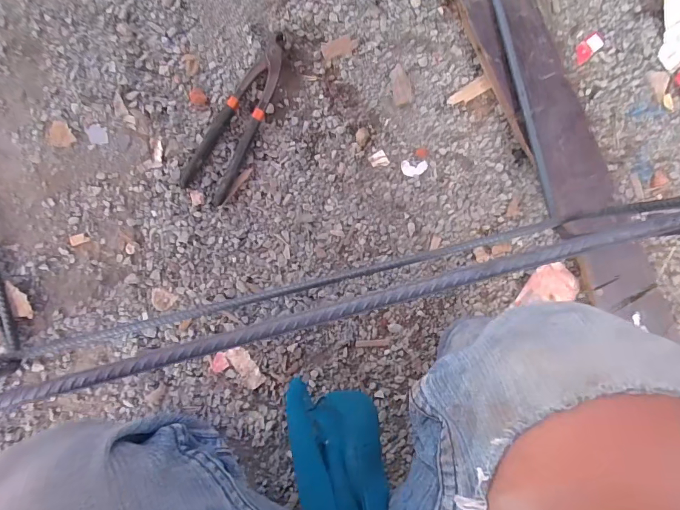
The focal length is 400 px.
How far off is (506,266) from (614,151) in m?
0.449

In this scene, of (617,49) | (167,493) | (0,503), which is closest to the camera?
(0,503)

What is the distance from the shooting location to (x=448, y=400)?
20.0 cm

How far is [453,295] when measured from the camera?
0.548m

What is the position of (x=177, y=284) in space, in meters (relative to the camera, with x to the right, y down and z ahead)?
(-0.202, 0.037, 0.503)

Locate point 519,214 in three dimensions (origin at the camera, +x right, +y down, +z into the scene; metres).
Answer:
(0.243, -0.055, 0.545)

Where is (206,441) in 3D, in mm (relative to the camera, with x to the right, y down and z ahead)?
(-84, 117, 253)

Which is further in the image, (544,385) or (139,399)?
(139,399)

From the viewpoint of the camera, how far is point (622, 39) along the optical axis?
0.544m

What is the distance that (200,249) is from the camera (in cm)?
50.6

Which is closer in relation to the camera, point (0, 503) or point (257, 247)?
point (0, 503)

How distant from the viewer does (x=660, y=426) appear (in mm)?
162

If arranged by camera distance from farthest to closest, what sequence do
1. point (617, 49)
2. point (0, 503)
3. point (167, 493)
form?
point (617, 49), point (167, 493), point (0, 503)

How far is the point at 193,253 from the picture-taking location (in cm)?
50.4

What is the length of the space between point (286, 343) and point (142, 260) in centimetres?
20.6

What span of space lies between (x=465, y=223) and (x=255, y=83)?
327 millimetres

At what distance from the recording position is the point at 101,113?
49.3 cm

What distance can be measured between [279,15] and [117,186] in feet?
0.968

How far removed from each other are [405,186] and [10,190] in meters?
0.489

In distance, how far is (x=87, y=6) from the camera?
1.616 ft

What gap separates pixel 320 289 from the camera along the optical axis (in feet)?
1.720

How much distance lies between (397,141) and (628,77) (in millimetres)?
326

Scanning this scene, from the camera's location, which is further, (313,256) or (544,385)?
(313,256)
